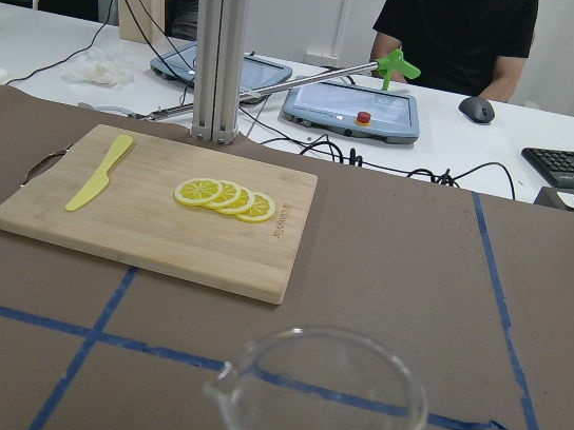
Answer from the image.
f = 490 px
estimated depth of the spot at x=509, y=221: 68.9 cm
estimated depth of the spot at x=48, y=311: 45.1 cm
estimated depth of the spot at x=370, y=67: 117.8 cm
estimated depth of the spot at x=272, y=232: 56.4 cm
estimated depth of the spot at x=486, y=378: 47.0 cm
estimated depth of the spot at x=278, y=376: 43.2 cm
